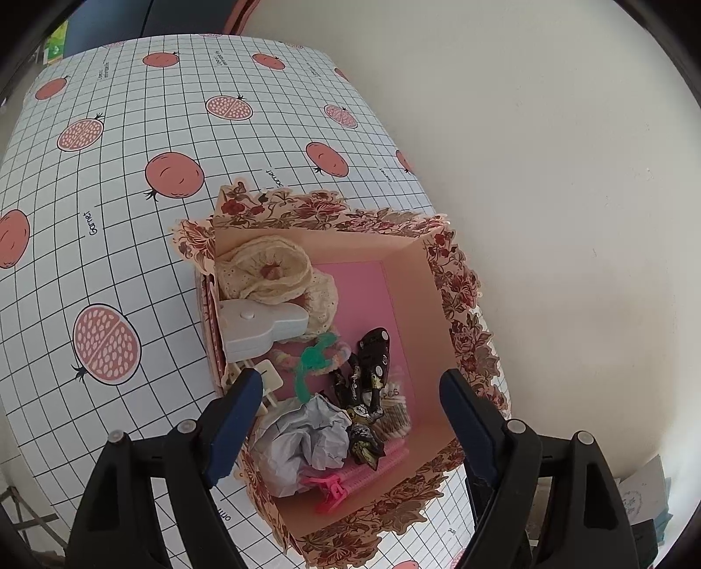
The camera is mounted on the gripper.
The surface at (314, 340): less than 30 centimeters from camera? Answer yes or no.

Yes.

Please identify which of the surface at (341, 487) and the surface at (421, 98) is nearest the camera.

The surface at (341, 487).

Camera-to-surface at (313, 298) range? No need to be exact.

About 22 centimeters.

